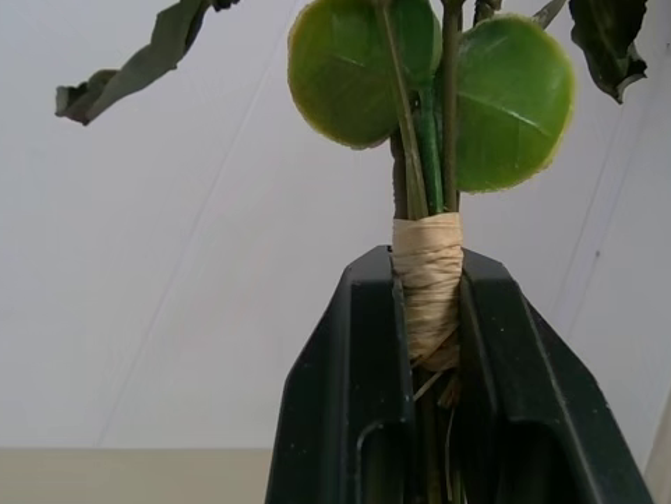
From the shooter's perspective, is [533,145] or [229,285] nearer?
[533,145]

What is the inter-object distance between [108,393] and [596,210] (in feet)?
2.90

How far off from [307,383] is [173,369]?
23.15 inches

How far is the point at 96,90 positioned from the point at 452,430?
0.09 meters

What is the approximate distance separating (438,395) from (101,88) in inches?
3.49

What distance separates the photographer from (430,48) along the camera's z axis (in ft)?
0.28

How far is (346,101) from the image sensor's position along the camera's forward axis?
8.8 centimetres

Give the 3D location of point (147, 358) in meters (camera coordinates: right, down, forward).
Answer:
(-0.196, 0.111, 0.587)

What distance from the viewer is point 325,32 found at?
88 mm

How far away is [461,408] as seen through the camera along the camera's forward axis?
0.07 meters

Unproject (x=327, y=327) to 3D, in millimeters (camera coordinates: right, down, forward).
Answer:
(-1, 10, 72)

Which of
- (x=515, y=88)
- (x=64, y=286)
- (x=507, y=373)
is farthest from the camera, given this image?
(x=64, y=286)

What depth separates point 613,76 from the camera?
4.19 inches

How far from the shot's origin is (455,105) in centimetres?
8.4

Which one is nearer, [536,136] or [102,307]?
[536,136]

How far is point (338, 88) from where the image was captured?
0.09 meters

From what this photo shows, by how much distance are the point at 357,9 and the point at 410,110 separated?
0.063ft

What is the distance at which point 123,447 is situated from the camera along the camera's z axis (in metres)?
0.59

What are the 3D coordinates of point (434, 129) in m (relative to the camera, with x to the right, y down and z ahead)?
(0.015, -0.019, 0.084)

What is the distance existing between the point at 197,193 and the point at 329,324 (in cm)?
53.3

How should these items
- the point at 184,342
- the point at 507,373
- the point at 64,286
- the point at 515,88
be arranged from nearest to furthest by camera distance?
the point at 507,373, the point at 515,88, the point at 64,286, the point at 184,342

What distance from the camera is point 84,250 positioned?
509 mm

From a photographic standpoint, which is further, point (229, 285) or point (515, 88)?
point (229, 285)
